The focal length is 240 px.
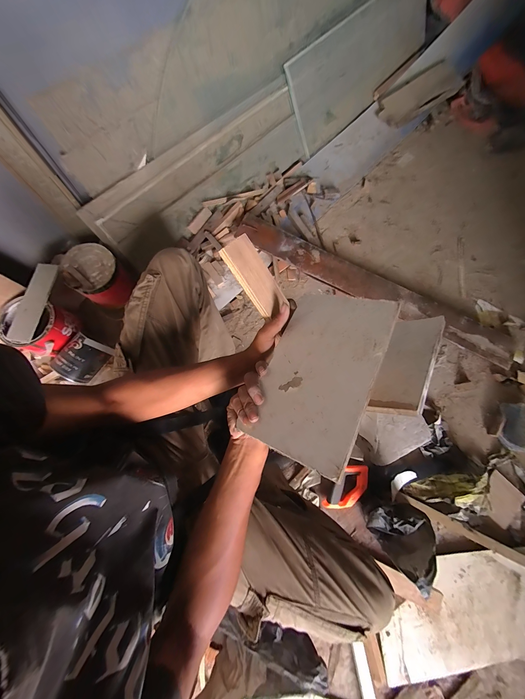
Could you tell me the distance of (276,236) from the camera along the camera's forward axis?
0.865 meters

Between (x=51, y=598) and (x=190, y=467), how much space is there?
258mm

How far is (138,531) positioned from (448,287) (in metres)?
1.195

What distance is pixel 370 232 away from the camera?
0.970 metres

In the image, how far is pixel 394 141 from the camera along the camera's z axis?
1.108m

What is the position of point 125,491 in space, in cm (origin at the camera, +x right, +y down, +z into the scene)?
(-16.2, 16.9, 28.6)

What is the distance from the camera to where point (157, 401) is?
0.378 m

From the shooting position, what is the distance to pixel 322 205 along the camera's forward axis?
984 millimetres

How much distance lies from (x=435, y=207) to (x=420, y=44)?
0.976 m

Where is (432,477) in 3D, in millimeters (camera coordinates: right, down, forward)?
(530, 399, 748)

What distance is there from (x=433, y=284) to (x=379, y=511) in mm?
842

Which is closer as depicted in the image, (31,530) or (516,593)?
(31,530)

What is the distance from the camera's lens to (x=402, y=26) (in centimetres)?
107.7

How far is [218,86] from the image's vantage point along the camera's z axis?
74.1 cm

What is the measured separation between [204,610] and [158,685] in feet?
0.252

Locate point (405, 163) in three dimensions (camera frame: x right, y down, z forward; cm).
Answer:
(64.7, -84.0, 108.4)

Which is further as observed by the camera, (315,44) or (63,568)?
(315,44)

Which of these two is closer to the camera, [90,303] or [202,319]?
[202,319]

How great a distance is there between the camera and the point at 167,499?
0.339 meters

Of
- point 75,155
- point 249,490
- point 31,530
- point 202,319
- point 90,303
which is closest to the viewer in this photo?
point 31,530

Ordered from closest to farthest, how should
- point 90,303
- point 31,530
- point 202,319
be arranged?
point 31,530 → point 202,319 → point 90,303

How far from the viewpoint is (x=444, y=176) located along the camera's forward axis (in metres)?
1.057

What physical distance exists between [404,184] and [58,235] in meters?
1.331
